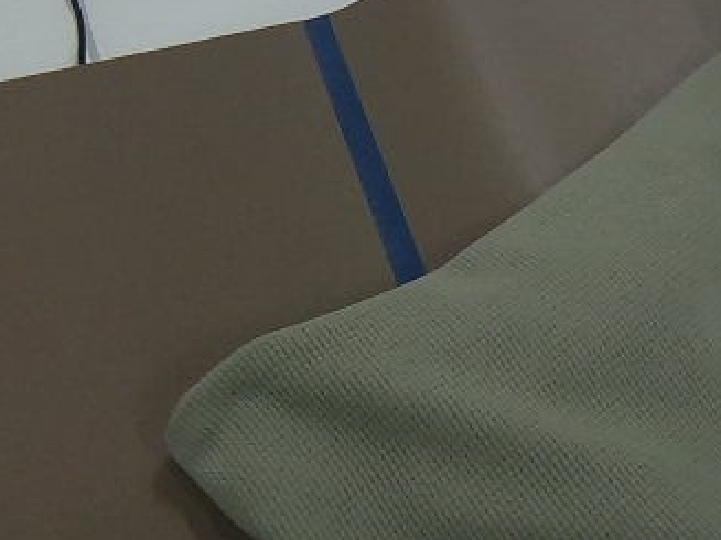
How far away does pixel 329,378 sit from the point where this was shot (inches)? 12.4 inches.
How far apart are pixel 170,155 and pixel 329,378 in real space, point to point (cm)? 10.7 centimetres.
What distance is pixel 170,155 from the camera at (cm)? 36.9 centimetres.
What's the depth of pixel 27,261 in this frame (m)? 0.349 metres.
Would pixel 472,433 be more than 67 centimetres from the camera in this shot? No.
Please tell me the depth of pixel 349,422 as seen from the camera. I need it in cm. 30.8 centimetres.
